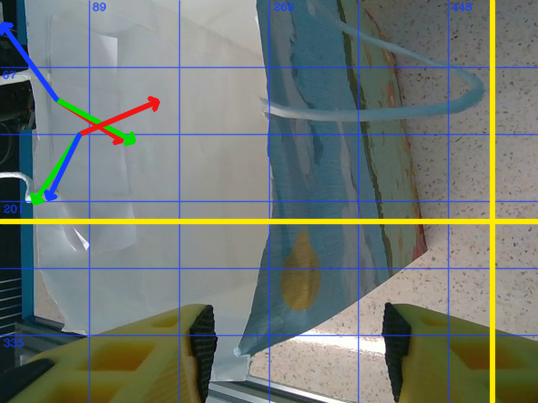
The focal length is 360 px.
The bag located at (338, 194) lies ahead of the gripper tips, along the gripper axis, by 3 inches.
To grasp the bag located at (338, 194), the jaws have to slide right.
